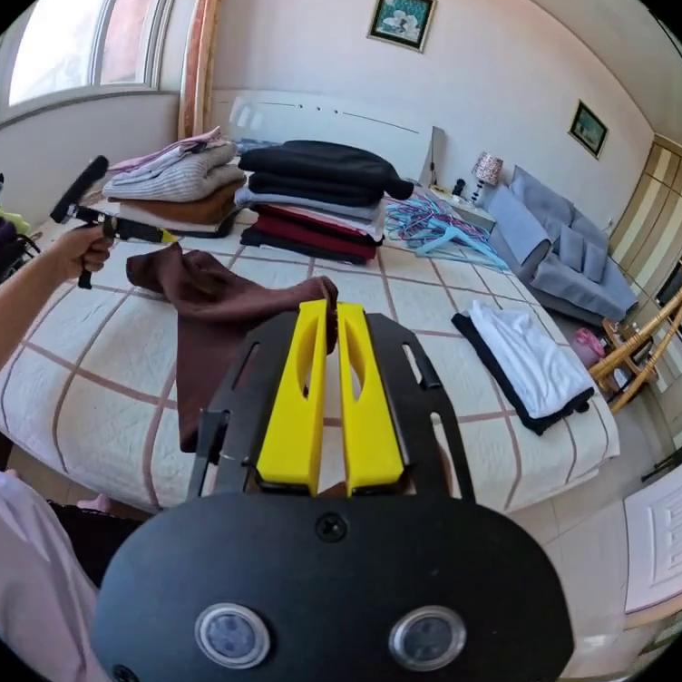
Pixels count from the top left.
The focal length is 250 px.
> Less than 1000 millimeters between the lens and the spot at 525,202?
no
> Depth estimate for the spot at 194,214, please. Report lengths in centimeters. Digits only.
56.5
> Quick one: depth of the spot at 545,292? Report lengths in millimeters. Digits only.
1869
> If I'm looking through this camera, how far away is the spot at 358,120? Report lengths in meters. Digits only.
1.676
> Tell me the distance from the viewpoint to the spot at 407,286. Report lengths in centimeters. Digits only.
66.1
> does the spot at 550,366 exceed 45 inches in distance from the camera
no
